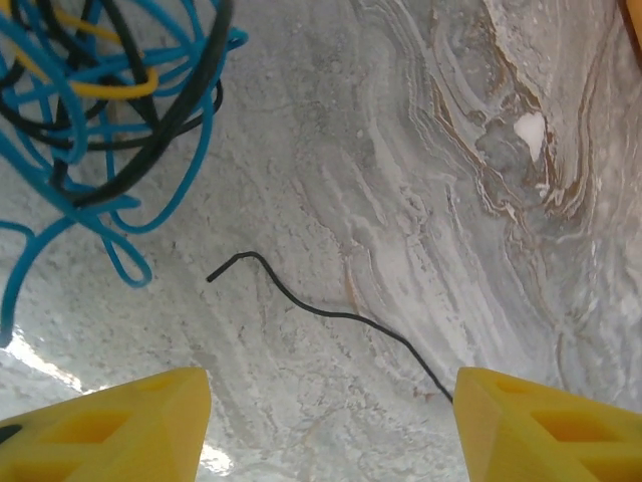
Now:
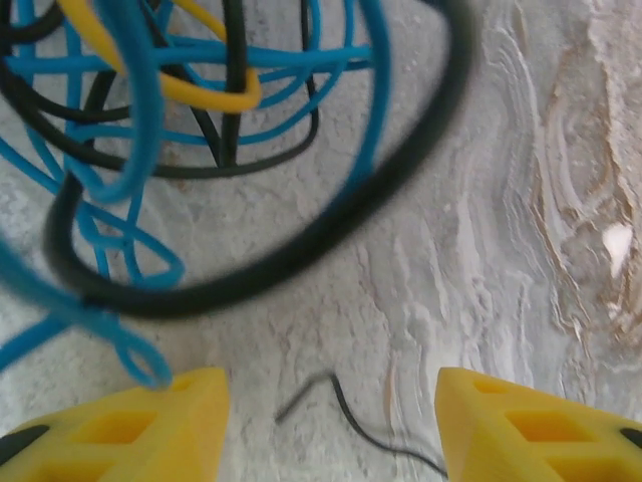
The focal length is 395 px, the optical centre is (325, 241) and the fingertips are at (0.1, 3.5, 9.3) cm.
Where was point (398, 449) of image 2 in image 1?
[371, 332]
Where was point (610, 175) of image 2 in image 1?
[507, 73]
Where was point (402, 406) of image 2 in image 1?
[365, 298]
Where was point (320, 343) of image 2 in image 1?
[282, 260]
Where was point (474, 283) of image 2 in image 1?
[402, 190]
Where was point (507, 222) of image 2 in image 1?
[418, 135]
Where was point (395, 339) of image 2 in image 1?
[344, 247]
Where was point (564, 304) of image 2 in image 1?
[492, 193]
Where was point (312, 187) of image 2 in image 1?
[241, 142]
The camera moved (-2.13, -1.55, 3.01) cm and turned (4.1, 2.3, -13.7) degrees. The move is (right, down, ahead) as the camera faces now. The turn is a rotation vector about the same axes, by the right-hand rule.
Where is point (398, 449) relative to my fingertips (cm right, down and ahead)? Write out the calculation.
Same point in image 1: (371, 332)
Lens distortion: small
Without the rotation = (371, 332) rotated by (-4.1, -2.3, 13.7) degrees = (329, 368)
Disparity in y = 368 - 449 = -81 px
Pixels from centre = 368 - 241 = 127 px
Depth = (focal length · move down - pixels from centre · move ahead) / disparity = (395 · (-1.55) - 127 · 3.01) / (-81) = (-612.25 - 382.27) / (-81) = -994.52 / (-81) = 12.3 cm
Right of the camera = (x - centre x) · depth / focal length = (398 - 325) · 12.3 / 395 = 2.3 cm
Down from the camera = (y - centre y) · depth / focal length = (449 - 241) · 12.3 / 395 = 6.5 cm
Offset = (right, down, depth) - fingertips = (2.3, 6.5, 12.3) - (0.1, 3.5, 9.3) = (2.2, 3.0, 3.0) cm
Between the fingers? no
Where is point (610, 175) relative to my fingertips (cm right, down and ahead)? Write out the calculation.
Same point in image 1: (507, 73)
Lens distortion: small
Without the rotation = (507, 73) rotated by (-4.1, -2.3, 13.7) degrees = (514, 151)
Disparity in x = 514 - 610 = -96 px
Pixels from centre = 514 - 325 = 189 px
Depth = (focal length · move right - pixels from centre · move ahead) / disparity = (395 · (-2.13) - 189 · 3.01) / (-96) = (-841.35 - 568.89) / (-96) = -1410.24 / (-96) = 14.7 cm
Right of the camera = (x - centre x) · depth / focal length = (610 - 325) · 14.7 / 395 = 10.6 cm
Down from the camera = (y - centre y) · depth / focal length = (175 - 241) · 14.7 / 395 = -2.5 cm
Offset = (right, down, depth) - fingertips = (10.6, -2.5, 14.7) - (0.1, 3.5, 9.3) = (10.5, -6.0, 5.4) cm
Between the fingers? no
